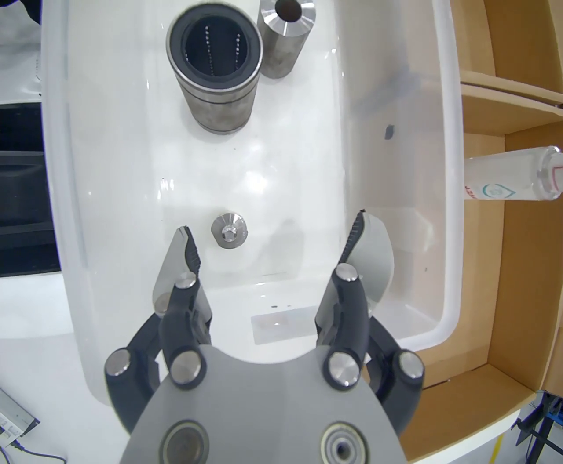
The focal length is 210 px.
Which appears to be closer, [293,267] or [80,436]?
[293,267]

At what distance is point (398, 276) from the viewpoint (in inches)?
6.02

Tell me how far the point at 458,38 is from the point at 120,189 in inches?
14.78

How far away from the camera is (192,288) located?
8.6 cm

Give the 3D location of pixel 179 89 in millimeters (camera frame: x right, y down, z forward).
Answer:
(-76, -109, 168)

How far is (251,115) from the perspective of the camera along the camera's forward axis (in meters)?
0.181

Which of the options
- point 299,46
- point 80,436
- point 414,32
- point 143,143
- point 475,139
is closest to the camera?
point 414,32

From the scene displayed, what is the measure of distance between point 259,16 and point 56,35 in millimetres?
114

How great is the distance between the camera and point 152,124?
0.549 ft

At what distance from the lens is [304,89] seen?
186 mm

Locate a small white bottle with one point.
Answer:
(512, 179)

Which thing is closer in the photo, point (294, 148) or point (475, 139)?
point (294, 148)

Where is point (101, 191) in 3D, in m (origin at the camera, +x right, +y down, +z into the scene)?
(-0.138, -0.025, 0.166)

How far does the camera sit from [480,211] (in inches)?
9.04

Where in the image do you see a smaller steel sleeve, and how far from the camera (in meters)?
(286, 35), 0.132 meters

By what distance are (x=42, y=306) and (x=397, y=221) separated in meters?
0.597

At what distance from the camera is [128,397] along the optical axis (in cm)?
6.1

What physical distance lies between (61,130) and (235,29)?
0.331ft

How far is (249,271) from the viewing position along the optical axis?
0.192m

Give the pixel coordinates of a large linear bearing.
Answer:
(213, 70)
